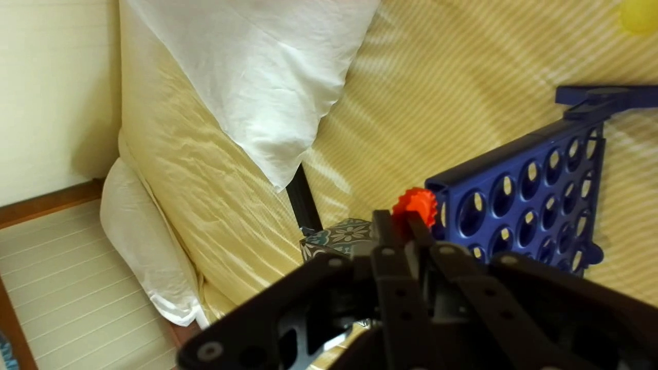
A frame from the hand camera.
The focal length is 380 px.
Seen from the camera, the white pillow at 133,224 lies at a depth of 1.409 m.
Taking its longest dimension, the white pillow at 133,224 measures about 0.639 m.
